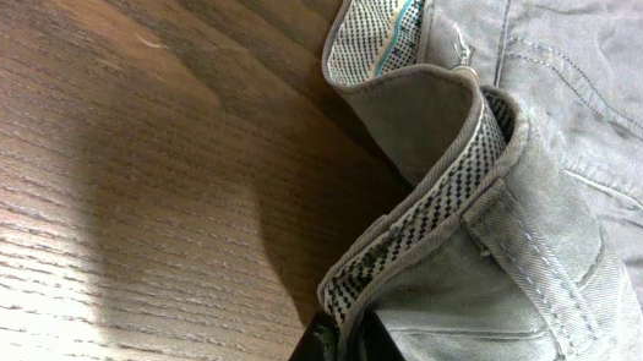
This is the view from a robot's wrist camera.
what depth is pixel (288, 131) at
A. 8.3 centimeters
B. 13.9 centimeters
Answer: B. 13.9 centimeters
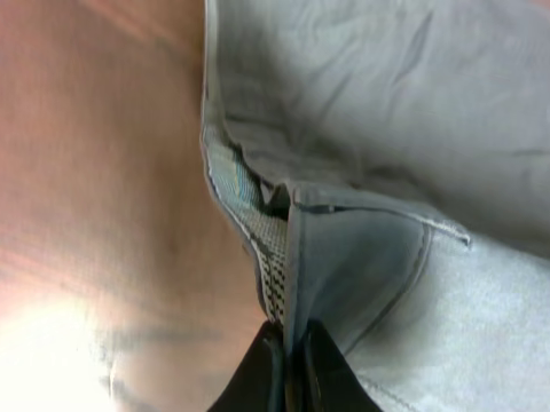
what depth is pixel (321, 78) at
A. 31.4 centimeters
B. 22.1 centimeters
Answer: A. 31.4 centimeters
